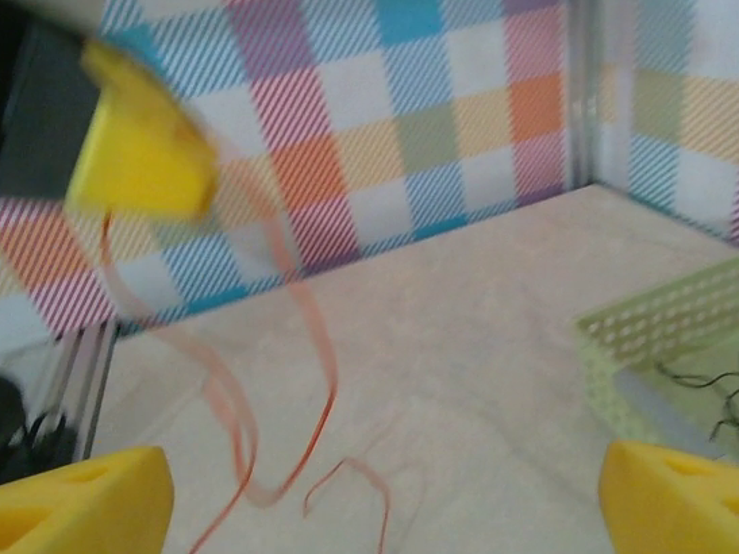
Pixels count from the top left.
point [396, 407] z-depth ... 0.476 metres.
point [628, 501] camera depth ... 0.084 metres.
shallower of point [674, 112] and point [512, 520] ... Point [512, 520].
point [396, 407] to point [700, 279] straight line ... 0.273 metres.
point [174, 189] depth estimate ... 0.162 metres.
